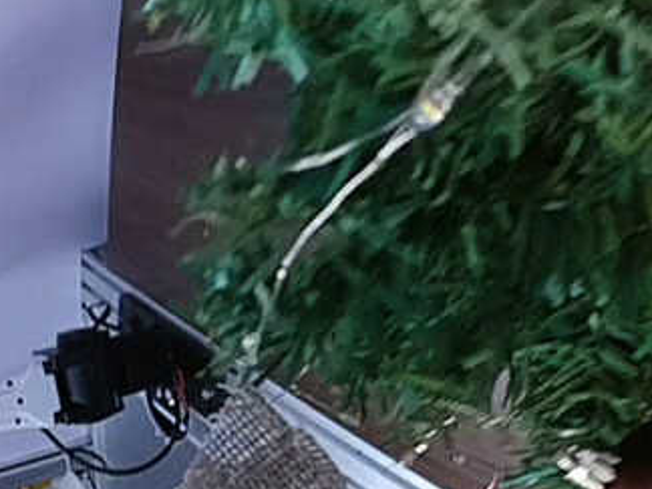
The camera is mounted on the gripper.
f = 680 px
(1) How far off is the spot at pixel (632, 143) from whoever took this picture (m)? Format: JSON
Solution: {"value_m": 0.103}
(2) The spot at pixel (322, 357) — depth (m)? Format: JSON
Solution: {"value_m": 0.138}
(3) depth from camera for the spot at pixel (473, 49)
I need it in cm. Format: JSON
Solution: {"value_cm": 9.8}
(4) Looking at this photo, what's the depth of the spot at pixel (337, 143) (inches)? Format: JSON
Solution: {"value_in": 4.3}
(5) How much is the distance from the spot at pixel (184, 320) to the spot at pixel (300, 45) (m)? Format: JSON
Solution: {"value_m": 0.602}
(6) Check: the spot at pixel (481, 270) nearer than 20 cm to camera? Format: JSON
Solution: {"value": true}
